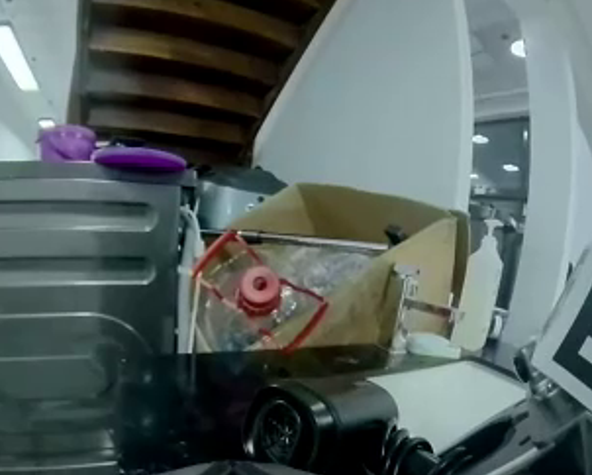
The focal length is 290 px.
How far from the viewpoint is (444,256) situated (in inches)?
25.26

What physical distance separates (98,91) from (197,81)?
0.620 metres

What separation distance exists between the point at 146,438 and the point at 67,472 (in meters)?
0.484

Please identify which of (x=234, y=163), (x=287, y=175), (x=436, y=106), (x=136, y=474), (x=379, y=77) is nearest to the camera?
(x=136, y=474)

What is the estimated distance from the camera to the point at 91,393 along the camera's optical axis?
1.330 feet

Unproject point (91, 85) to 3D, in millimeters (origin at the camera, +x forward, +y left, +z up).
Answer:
(1521, 1169, 1007)

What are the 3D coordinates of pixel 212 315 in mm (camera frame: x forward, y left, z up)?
(506, 149, -137)

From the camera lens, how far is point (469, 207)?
1204 mm

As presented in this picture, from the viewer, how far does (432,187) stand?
1185mm

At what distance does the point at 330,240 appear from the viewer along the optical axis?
77.3cm

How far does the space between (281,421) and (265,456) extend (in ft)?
0.089

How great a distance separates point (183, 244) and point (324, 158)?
1341 millimetres

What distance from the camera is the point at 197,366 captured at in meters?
0.354

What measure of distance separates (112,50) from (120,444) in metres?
1.936

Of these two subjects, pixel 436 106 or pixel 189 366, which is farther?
pixel 436 106

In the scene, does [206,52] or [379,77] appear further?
[206,52]

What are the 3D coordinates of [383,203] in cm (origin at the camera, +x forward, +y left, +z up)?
(78.1, -22.1, 9.0)

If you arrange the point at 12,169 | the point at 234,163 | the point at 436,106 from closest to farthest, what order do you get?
the point at 12,169 → the point at 436,106 → the point at 234,163

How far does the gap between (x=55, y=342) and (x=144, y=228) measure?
0.256 m

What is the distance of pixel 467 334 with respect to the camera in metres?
0.659

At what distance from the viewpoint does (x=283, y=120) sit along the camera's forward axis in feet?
7.035

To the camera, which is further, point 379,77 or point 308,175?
point 308,175

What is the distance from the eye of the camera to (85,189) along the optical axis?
1.343 ft
